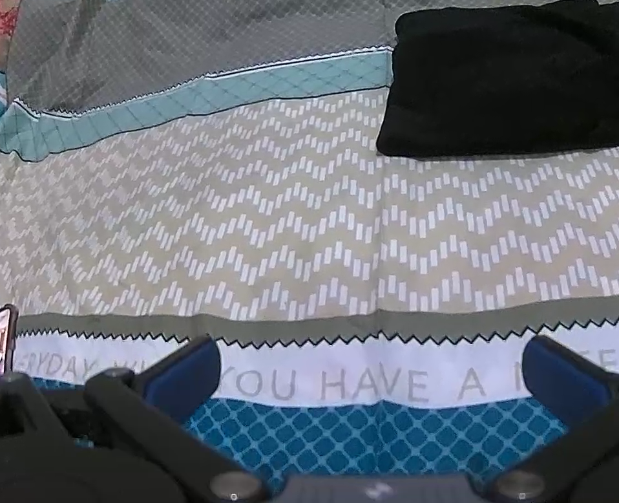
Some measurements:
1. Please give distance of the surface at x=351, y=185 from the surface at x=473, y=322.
Roughly 15.0 cm
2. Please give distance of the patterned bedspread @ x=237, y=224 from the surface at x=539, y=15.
Roughly 33.6 cm
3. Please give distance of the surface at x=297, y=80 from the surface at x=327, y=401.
Roughly 36.2 cm
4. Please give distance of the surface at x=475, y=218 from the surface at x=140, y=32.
Roughly 58.8 cm
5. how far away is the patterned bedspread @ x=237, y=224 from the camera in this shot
Roughly 36.1 cm
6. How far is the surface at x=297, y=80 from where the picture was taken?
Roughly 49.6 cm
